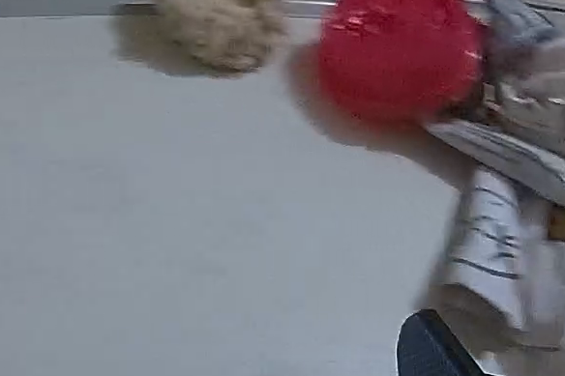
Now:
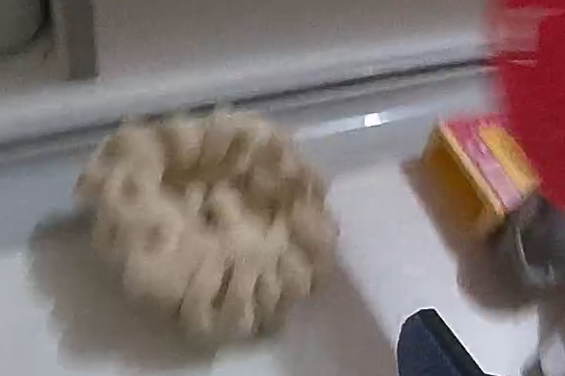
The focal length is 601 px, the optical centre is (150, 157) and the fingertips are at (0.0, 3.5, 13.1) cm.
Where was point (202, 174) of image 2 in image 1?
out of view
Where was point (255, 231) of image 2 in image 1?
[246, 10]
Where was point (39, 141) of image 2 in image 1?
out of view
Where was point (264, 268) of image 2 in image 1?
[250, 28]
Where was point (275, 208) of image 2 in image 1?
[251, 6]
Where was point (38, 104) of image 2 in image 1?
out of view
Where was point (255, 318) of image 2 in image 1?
[234, 55]
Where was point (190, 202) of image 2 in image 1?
out of view
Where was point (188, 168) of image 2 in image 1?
out of view
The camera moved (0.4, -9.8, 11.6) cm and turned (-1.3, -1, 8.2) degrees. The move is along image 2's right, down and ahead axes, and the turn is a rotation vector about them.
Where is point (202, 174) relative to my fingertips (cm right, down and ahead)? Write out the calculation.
Match in image 1: out of view, so can't triangulate
Depth by eye ~ 15.8 cm
Right of the camera = (x - centre x) * depth / focal length = (202 - 150) * 15.8 / 601 = 1.4 cm
Down from the camera = (y - centre y) * depth / focal length = (174 - 157) * 15.8 / 601 = 0.4 cm
From the fingertips = (right, down, depth) - fingertips = (1.4, 0.4, 15.8) - (0.0, 3.5, 13.1) = (1.4, -3.1, 2.7) cm
Is that point where the fingertips would close? no
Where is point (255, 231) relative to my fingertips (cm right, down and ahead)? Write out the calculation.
Match in image 1: (246, 10)
Lens distortion: small
Corrected for the turn = (246, 10) rotated by (1.3, 1, -8.2) degrees = (234, -18)
Disparity in y = -18 - 231 = -249 px
Pixels from centre = -18 - 157 = -175 px
Depth = (focal length * move down - pixels from centre * move ahead) / disparity = (601 * (-9.8) - (-175) * 11.6) / (-249) = (-5889.8 - (-2030)) / (-249) = -3859.8 / (-249) = 15.5 cm
Right of the camera = (x - centre x) * depth / focal length = (255 - 150) * 15.5 / 601 = 2.7 cm
Down from the camera = (y - centre y) * depth / focal length = (231 - 157) * 15.5 / 601 = 1.9 cm
From the fingertips = (right, down, depth) - fingertips = (2.7, 1.9, 15.5) - (0.0, 3.5, 13.1) = (2.7, -1.6, 2.4) cm
Is that point where the fingertips would close? no
